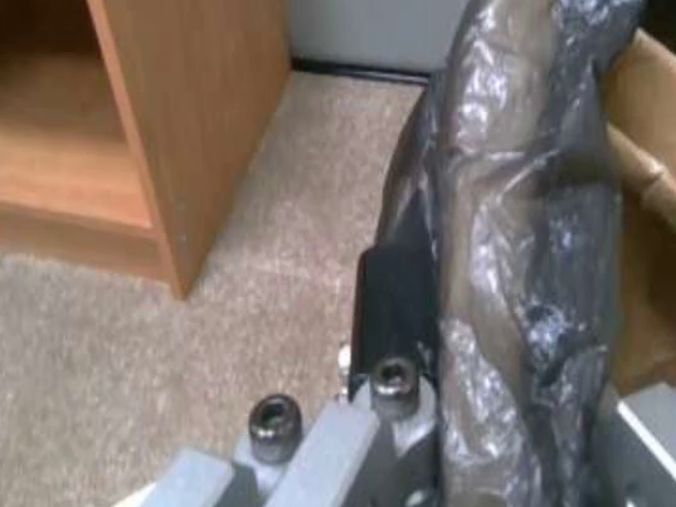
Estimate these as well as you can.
Question: Is distance camera to pixel 15,477 smaller than 270 millimetres?
Answer: no

Question: What depth does the camera see pixel 246,237 at? [mm] Roughly is fine. Spell it out.
Answer: five hundred seventy-seven millimetres

Question: Depth of pixel 353,137 from the viewer? [mm] Roughly is fine. Spell it out.
Answer: six hundred forty millimetres

Question: Tell me the distance from the viewpoint to pixel 141,346. [mm] Roughly is fine. Spell it out.
Answer: five hundred seventeen millimetres

Question: I want to know how far pixel 344,116 is from the camera. [mm] Roughly is fine. Spell it out.
Answer: six hundred sixty millimetres

Question: Distance of pixel 66,83 from the lens? [mm] Roughly is fine. Spell it out.
Answer: six hundred twenty-four millimetres

Question: Q: distance between pixel 344,116 and pixel 246,237? [mm] Roughly is fine. Spell it out.
Answer: one hundred fifty-seven millimetres

